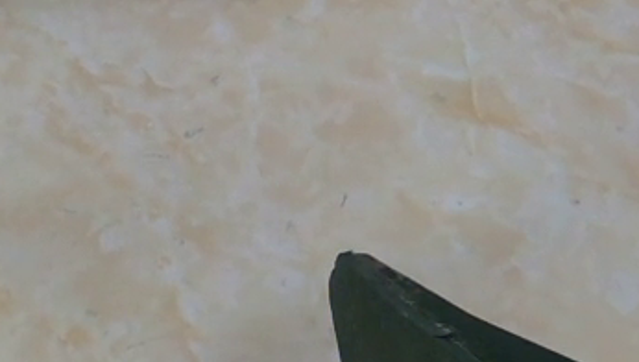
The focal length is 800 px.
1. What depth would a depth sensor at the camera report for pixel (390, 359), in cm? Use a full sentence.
The estimated depth of pixel (390, 359) from the camera is 12.3 centimetres.
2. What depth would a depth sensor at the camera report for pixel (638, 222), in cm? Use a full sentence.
The estimated depth of pixel (638, 222) from the camera is 41.9 centimetres.
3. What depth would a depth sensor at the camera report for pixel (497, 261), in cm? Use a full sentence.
The estimated depth of pixel (497, 261) from the camera is 40.7 centimetres.
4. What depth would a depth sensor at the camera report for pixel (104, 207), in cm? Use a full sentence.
The estimated depth of pixel (104, 207) from the camera is 41.5 centimetres.
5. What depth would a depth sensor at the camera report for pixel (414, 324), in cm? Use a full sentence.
The estimated depth of pixel (414, 324) from the camera is 11.3 centimetres.
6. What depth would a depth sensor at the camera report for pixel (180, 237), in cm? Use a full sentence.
The estimated depth of pixel (180, 237) from the camera is 40.7 centimetres.
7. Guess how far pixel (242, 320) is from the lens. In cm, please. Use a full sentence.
In this image, the depth of pixel (242, 320) is roughly 38.5 centimetres.
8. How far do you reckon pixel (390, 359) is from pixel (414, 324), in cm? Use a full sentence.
Taking depth into account, pixel (390, 359) and pixel (414, 324) are 1.2 centimetres apart.
